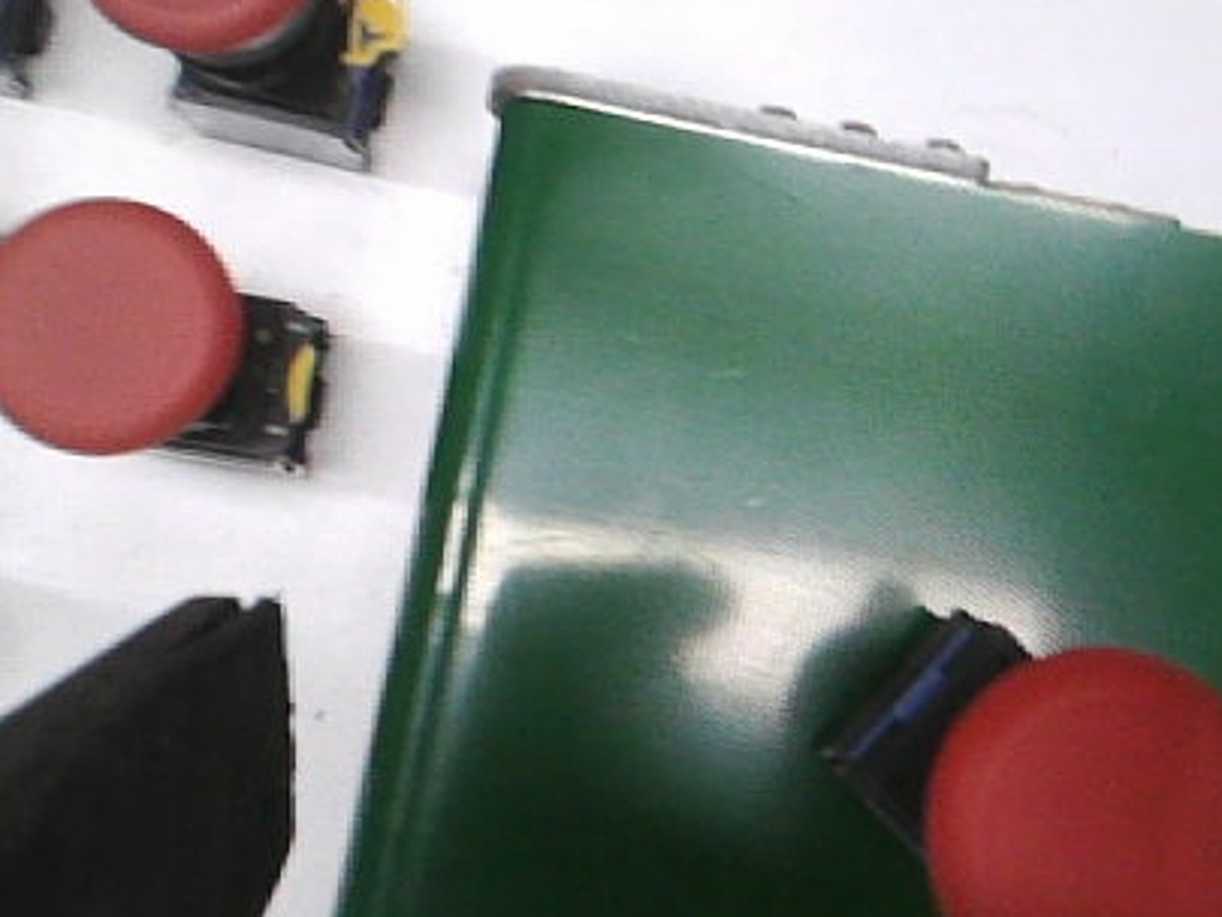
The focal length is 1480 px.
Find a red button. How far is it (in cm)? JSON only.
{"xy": [104, 309], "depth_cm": 21.8}
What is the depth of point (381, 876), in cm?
21.4
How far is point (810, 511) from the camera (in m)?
0.230
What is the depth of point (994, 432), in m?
0.235
